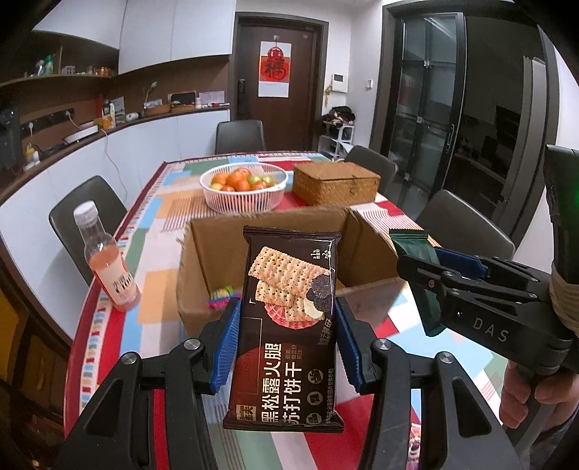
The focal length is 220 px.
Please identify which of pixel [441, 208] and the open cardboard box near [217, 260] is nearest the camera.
the open cardboard box near [217, 260]
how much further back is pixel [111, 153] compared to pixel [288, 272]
0.972 m
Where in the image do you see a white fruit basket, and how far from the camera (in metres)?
[244, 186], 0.557 m
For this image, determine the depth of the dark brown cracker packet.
0.109 m
